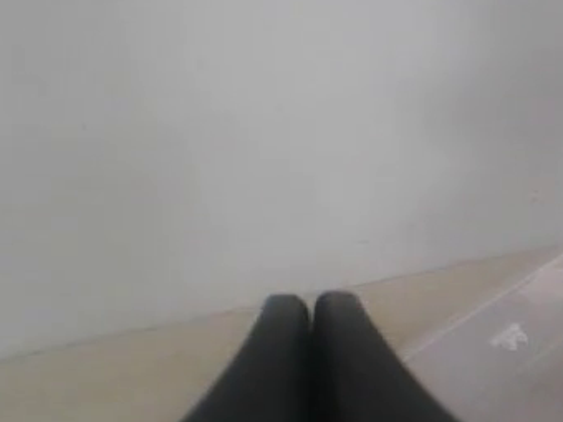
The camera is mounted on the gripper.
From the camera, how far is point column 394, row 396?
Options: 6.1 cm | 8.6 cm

8.6 cm

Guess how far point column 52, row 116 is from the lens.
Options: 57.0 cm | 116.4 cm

57.0 cm

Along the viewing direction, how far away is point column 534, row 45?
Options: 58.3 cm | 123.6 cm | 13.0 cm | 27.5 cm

58.3 cm

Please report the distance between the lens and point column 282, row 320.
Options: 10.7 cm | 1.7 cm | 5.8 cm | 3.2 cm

10.7 cm

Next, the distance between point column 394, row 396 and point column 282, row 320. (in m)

0.024 m.

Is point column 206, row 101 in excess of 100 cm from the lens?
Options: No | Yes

No

